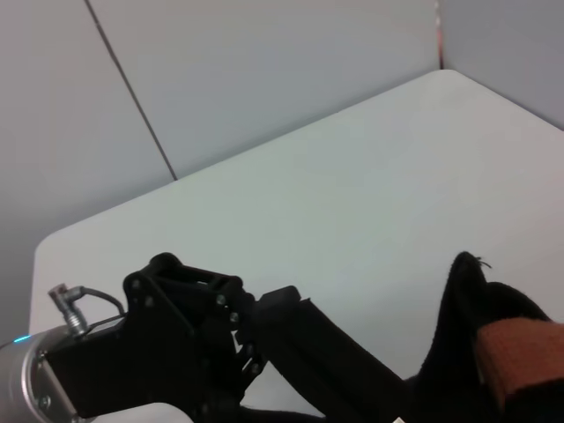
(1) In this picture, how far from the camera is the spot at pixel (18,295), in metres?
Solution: roughly 0.712 m
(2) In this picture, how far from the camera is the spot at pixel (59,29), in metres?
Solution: roughly 0.547 m
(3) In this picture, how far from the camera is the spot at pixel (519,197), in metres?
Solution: roughly 0.499 m
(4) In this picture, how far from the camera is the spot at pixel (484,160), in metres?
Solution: roughly 0.555 m
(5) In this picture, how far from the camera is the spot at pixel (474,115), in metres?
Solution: roughly 0.623 m
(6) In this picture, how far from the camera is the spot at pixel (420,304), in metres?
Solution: roughly 0.435 m
